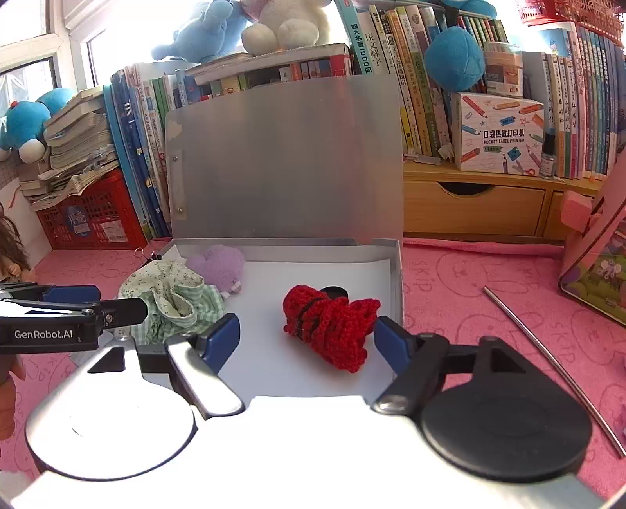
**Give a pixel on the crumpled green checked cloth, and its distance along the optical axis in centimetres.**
column 172, row 301, 24.9 cm

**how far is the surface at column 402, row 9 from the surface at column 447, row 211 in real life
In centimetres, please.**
27.5 cm

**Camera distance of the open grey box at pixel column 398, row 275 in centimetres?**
26.6 cm

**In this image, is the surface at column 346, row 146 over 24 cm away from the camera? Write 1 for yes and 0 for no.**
1

